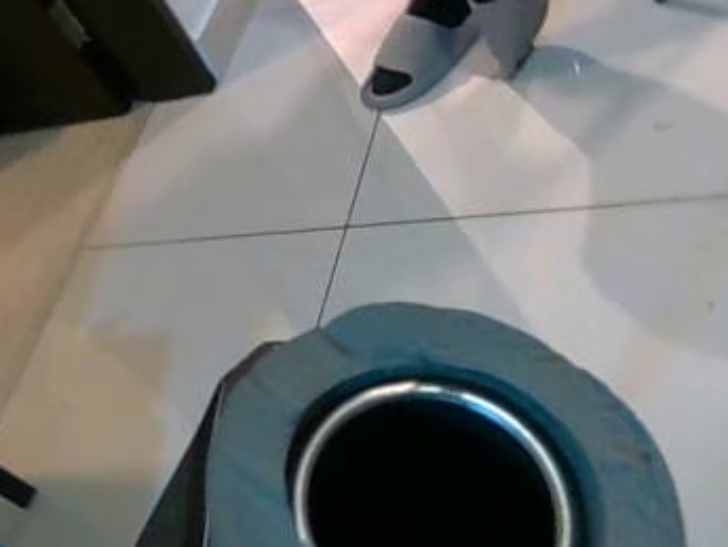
Q: Between the point at (669,104) and the point at (541,140), what's the distance (m)?
A: 0.169m
Q: What's the depth to the point at (541,140) (m)?
A: 1.207m
Q: What's the distance to the point at (722,231) from the camera position (m)?
A: 1.020m
Q: In three-dimensional space, how far apart are the point at (629,176) and the point at (722,231) (m)?
A: 0.141m
Q: What is the Euclidean distance between the point at (549,220) and the point at (710,210) (m)?
A: 0.186m
